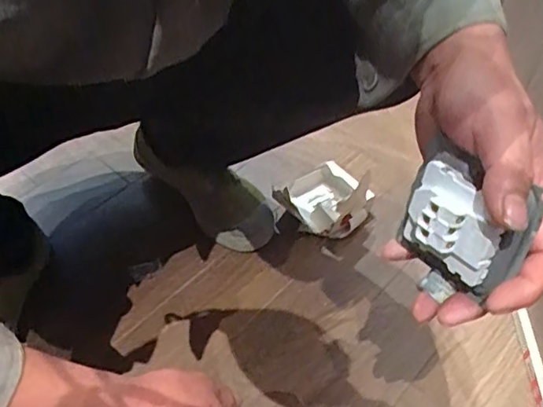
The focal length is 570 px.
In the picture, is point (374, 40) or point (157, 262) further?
point (157, 262)

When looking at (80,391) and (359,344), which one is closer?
(80,391)

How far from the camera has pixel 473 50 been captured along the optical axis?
0.348 metres

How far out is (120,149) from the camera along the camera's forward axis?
3.367ft

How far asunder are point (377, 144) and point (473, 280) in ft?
2.846

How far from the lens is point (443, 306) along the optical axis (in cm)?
34.9

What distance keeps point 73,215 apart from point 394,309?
55.2cm

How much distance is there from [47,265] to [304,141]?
432mm

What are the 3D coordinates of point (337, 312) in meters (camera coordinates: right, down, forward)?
(0.090, 0.150, 0.782)

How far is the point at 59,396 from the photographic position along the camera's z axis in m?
0.357

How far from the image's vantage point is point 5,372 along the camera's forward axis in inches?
13.27

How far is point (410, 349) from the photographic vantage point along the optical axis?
0.741 m

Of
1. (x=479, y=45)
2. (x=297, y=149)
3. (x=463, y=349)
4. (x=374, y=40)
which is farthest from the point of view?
(x=297, y=149)

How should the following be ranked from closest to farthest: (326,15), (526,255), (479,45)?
1. (526,255)
2. (479,45)
3. (326,15)

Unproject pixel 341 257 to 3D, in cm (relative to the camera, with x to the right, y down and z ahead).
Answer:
(10.6, 8.1, 85.3)

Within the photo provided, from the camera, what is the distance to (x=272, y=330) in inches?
30.07

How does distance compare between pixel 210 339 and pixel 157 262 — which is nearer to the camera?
pixel 210 339

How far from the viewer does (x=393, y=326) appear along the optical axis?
76.1cm

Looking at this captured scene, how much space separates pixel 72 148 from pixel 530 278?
77.5 centimetres

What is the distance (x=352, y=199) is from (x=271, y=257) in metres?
0.150

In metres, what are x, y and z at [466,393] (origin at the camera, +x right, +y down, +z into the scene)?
(0.240, 0.234, 0.700)

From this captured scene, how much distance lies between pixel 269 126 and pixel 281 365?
326mm

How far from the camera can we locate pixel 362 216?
862mm
